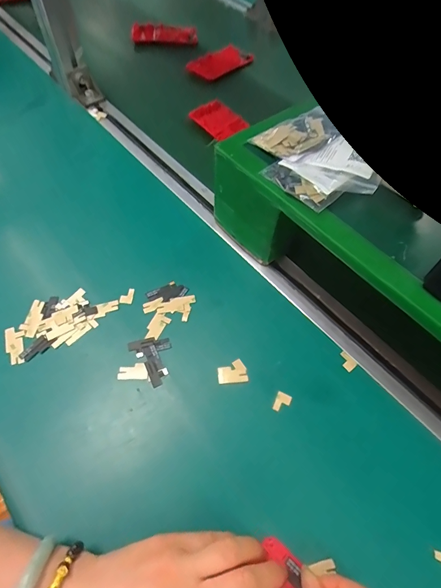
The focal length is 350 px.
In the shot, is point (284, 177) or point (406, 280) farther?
point (284, 177)

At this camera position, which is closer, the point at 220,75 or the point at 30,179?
the point at 220,75

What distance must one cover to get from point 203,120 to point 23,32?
0.38m

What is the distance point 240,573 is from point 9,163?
797mm

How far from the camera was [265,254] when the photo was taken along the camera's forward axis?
0.37 metres

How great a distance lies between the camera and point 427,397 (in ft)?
1.07

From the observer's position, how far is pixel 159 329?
0.35 m

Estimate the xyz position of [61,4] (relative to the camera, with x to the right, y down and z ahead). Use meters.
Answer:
(-0.203, -0.368, 0.445)

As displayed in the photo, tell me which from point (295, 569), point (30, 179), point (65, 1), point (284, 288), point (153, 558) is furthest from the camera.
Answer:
point (30, 179)

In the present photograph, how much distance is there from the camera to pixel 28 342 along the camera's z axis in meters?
0.34

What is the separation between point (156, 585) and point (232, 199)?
0.32 metres

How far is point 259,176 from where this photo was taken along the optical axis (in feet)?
1.03

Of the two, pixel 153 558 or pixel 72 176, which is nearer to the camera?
pixel 153 558

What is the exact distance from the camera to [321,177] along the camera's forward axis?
297 mm

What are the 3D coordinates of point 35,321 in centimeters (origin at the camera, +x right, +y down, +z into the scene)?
(-18.5, 2.7, 35.0)

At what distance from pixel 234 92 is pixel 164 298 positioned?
46.7 centimetres

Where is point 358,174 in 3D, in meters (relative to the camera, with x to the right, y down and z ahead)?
(0.116, -0.100, 0.294)

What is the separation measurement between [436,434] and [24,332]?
0.40 m

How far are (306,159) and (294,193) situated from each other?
39mm

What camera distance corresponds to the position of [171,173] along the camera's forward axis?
1.503ft

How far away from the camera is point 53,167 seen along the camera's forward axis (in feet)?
2.58

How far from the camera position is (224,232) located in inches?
16.47

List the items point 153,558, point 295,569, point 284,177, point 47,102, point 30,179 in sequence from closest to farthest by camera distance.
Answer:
point 153,558 < point 295,569 < point 284,177 < point 47,102 < point 30,179
